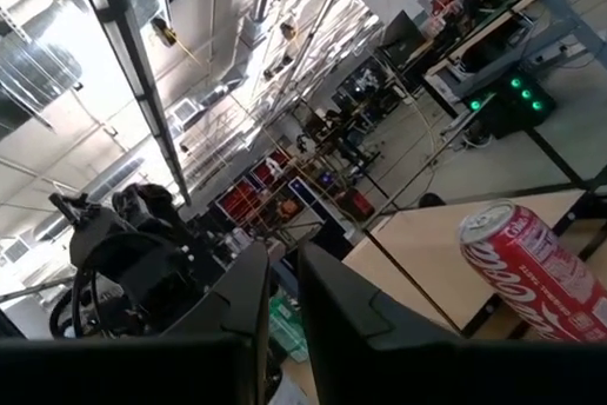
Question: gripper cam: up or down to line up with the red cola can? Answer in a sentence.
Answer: Per the wrist feed, pointing the jaws at the red cola can needs a move down.

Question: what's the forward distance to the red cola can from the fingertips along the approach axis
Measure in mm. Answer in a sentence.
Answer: The axial distance from the jaws to the red cola can is 156 mm.

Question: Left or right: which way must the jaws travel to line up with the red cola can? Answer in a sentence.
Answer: Relative to my fingers, the red cola can is on my right.

